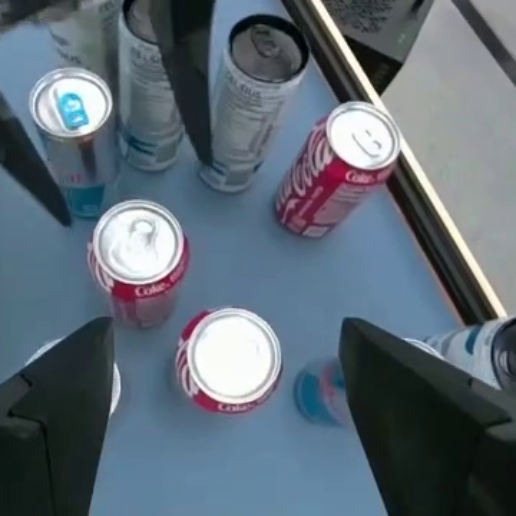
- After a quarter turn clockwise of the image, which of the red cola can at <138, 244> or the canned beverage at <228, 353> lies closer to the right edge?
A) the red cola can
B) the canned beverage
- A)
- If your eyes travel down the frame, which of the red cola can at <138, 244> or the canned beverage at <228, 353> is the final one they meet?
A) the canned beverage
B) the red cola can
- A)
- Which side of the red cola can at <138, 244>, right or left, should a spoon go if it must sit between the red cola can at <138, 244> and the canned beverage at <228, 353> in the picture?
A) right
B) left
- A)
